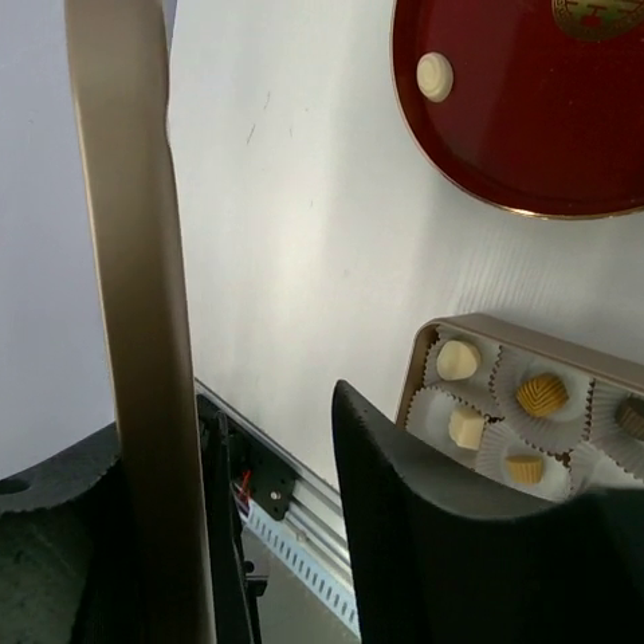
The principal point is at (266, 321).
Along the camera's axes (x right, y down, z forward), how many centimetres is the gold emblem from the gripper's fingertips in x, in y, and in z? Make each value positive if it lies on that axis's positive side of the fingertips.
(22.2, -20.6, 17.8)

